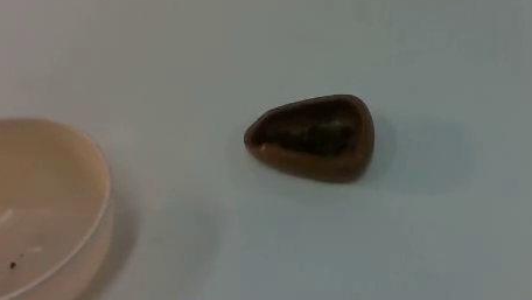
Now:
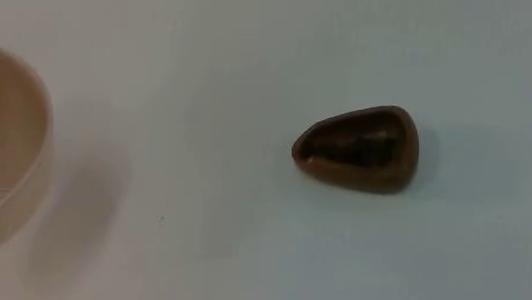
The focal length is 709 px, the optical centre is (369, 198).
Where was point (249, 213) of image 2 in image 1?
[198, 200]
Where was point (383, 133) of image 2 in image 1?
[338, 122]
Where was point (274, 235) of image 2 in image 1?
[224, 223]
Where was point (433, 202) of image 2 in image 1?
[388, 192]
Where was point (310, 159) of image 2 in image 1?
[263, 146]
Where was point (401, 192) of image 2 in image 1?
[356, 181]
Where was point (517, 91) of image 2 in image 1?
[473, 84]
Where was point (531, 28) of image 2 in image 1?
[488, 23]
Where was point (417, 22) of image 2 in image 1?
[375, 13]
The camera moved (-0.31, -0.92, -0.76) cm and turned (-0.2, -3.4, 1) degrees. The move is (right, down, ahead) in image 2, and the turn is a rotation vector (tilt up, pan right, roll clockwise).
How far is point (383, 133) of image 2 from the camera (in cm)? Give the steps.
In image 1: (338, 122)
Lens distortion: small
With the camera's turn undone = (338, 122) rotated by (0.2, 3.4, -1) degrees = (379, 120)
Parallax in y = 120 - 133 = -13 px
Pixels from centre = 120 - 198 = -78 px
Depth = (focal length * move down - pixels from centre * move ahead) / parallax = (709 * (-0.92) - (-78) * (-0.76)) / (-13) = (-652.28 - 59.28) / (-13) = -711.56 / (-13) = 54.7 cm
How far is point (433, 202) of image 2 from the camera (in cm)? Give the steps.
In image 1: (388, 192)
Lens distortion: small
With the camera's turn undone = (388, 192) rotated by (0.2, 3.4, -1) degrees = (430, 189)
Parallax in y = 189 - 202 = -13 px
Pixels from centre = 189 - 198 = -9 px
Depth = (focal length * move down - pixels from centre * move ahead) / parallax = (709 * (-0.92) - (-9) * (-0.76)) / (-13) = (-652.28 - 6.84) / (-13) = -659.12 / (-13) = 50.7 cm
